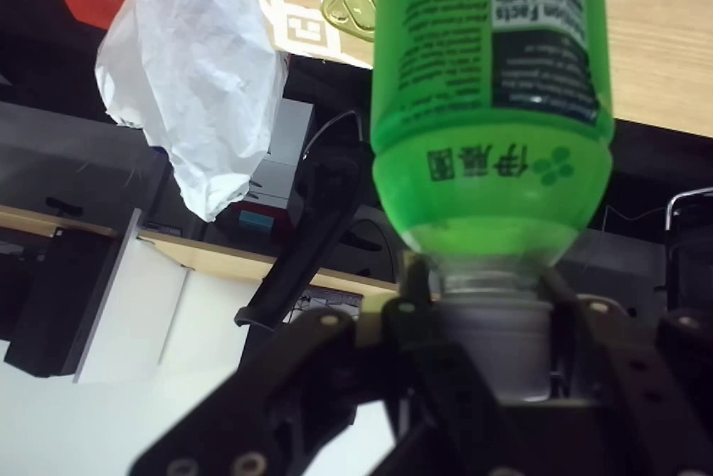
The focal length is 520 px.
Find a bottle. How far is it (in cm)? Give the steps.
Position in the image: (492, 124)
Opposite edges: (371, 135), (611, 135)
Size in the image = 611 − 371 = 240 px
Actual size ≈ 6.5 cm
Distance = focal length × actual size ÷ size in the image = 520 × 6.5 ÷ 240 = 14.1 cm
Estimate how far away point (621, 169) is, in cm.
245.1
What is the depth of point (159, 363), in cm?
239.4
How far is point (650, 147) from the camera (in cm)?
221.1
